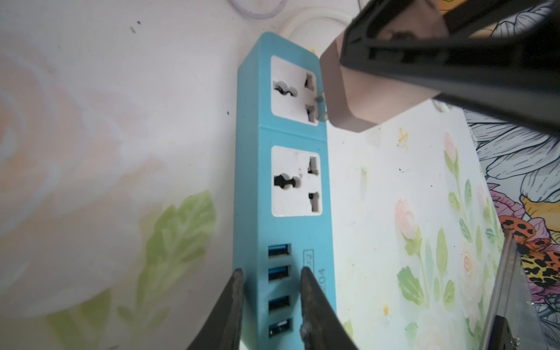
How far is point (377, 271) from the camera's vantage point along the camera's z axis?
0.176 meters

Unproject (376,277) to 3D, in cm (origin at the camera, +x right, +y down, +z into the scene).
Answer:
(9.2, 9.0, 17.5)

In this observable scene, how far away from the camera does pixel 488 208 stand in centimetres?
36.8

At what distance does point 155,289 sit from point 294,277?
0.217 feet

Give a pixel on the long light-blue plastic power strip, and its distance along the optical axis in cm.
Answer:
[291,137], 10.8 cm

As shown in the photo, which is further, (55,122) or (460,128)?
(460,128)

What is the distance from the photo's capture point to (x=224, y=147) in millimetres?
121

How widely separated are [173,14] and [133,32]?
0.086 ft

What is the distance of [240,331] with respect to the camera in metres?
0.084

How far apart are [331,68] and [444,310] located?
294 mm

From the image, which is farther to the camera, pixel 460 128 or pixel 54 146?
pixel 460 128

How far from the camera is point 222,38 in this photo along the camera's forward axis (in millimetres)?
131

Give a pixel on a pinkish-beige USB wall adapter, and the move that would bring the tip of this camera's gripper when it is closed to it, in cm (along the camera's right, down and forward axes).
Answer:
(348, 91), offset (3.3, -8.3, -0.7)

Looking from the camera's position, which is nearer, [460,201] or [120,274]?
[120,274]

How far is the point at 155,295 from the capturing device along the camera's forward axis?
0.092 meters

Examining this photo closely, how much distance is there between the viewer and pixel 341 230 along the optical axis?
161 millimetres

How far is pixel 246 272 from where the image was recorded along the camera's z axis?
0.317 feet

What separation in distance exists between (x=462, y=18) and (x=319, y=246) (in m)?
0.110

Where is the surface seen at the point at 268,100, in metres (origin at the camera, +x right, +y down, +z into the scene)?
(-0.003, -0.034, 0.105)
